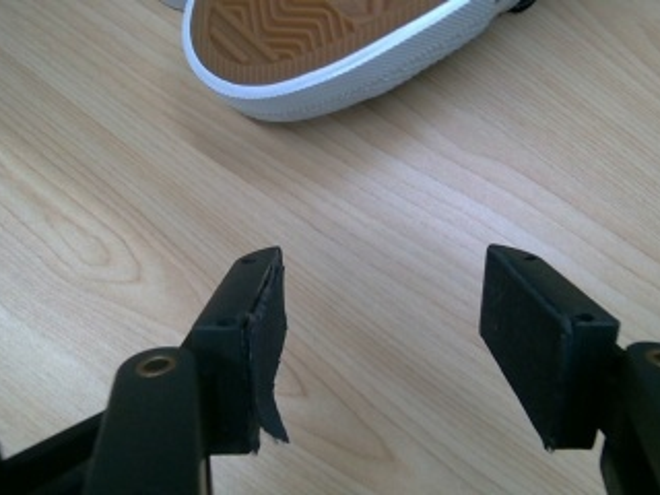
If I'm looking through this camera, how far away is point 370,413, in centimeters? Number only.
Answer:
16.6
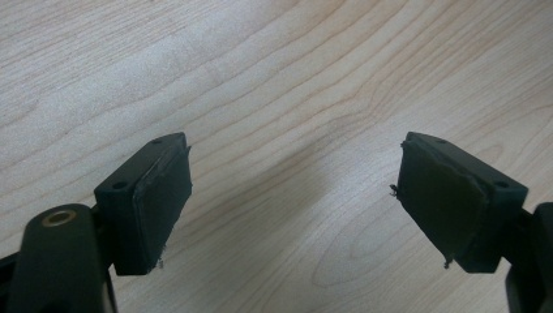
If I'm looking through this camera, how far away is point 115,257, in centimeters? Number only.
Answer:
7.2
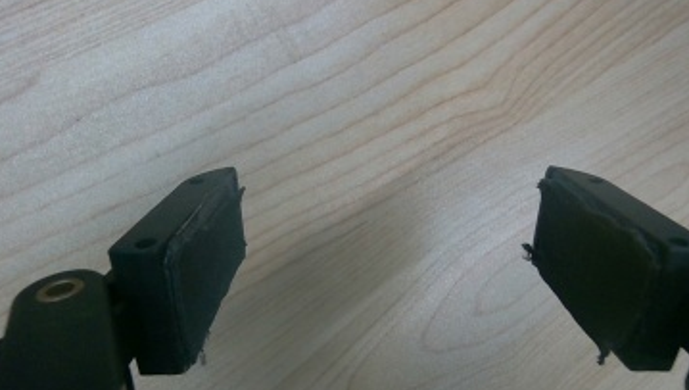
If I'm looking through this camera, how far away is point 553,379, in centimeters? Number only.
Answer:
13.7
